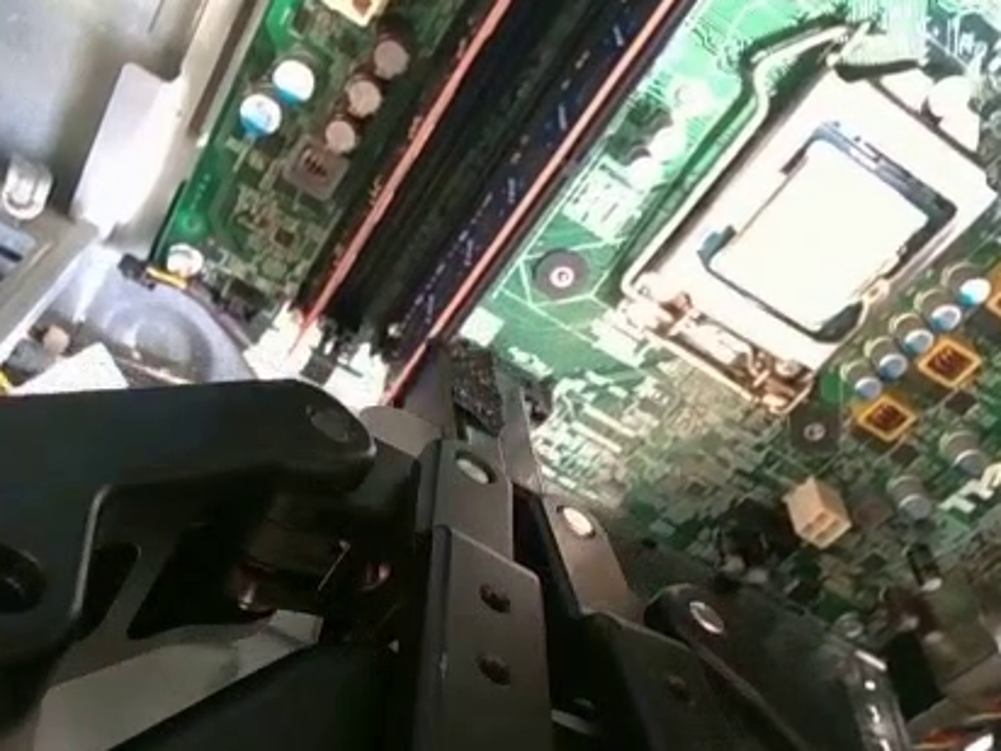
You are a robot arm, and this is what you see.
**Question:** Nudging the green motherboard at (970, 431) so it sits nearer the image's vertical centre line means moving it which way, left or right?
**Answer:** left

**Question:** Is the processor socket closer to the image's right edge than to its left edge?
**Answer:** yes

